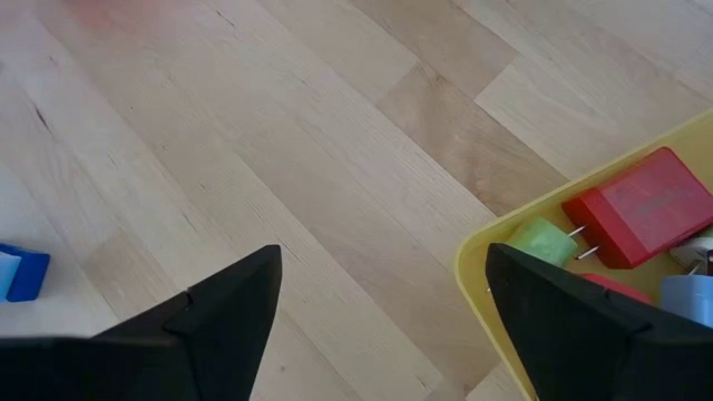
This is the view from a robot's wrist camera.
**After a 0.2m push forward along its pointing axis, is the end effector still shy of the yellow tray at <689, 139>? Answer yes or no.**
no

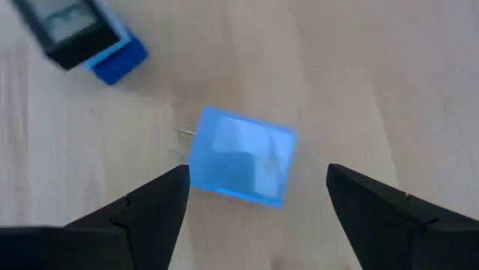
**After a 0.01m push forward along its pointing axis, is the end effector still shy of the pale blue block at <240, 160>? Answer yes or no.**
yes

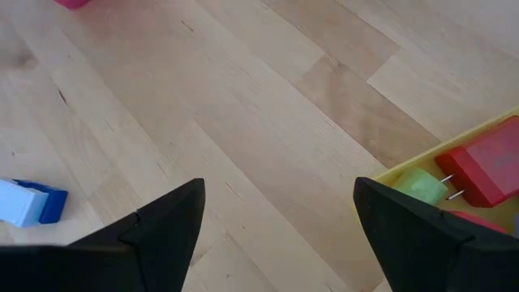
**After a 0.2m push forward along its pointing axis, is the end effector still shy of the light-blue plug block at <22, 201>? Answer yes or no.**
no

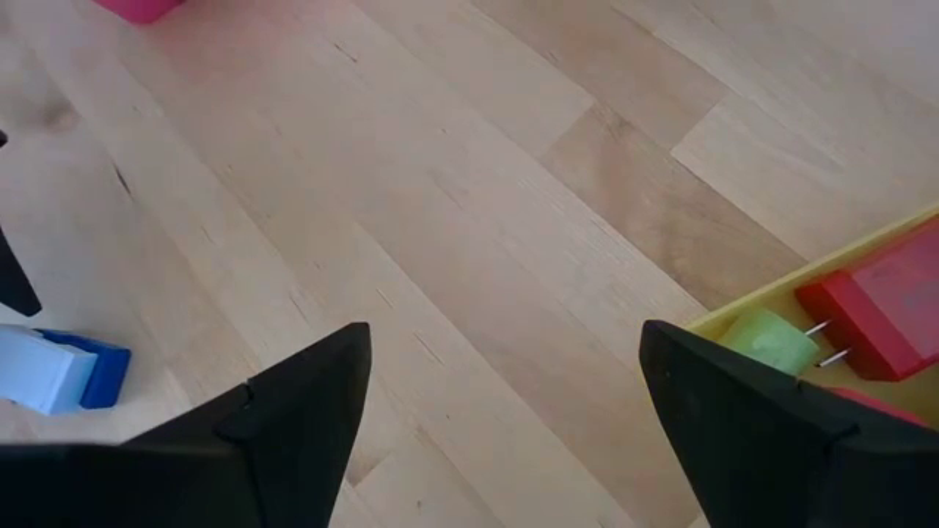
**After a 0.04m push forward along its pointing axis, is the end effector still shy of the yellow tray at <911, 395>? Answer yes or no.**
yes

